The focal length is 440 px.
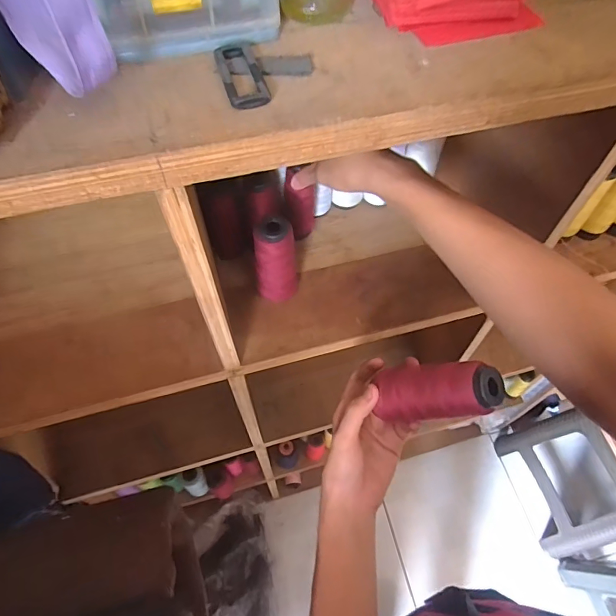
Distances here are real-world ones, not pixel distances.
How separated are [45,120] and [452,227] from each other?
0.911ft

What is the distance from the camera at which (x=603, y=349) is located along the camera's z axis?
274 millimetres

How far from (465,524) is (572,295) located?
126.0 centimetres

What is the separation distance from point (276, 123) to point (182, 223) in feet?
0.283

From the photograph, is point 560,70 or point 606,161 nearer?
point 560,70

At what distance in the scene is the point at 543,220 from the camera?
1.424 ft

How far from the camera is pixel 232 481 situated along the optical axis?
97.1cm

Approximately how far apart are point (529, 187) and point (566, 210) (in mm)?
53

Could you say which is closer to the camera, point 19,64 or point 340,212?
point 19,64

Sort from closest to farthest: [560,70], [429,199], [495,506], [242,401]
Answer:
[560,70]
[429,199]
[242,401]
[495,506]

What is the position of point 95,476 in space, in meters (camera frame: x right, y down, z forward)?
(-0.342, 0.271, 0.708)

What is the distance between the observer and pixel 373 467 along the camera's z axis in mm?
404

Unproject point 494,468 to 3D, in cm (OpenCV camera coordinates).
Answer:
(57.0, 49.3, 134.6)

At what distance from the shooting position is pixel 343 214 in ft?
1.939

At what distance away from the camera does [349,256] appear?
555mm

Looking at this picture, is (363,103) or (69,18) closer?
(69,18)

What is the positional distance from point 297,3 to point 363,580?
443mm

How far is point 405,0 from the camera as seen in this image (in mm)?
282

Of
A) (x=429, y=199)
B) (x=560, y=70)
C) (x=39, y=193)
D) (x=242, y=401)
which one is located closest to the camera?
(x=39, y=193)

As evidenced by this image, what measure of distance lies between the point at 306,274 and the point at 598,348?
329 mm

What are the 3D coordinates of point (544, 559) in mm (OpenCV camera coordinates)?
(662, 705, 1230)

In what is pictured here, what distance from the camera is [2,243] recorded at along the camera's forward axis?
56.4 cm

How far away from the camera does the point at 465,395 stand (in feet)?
1.033
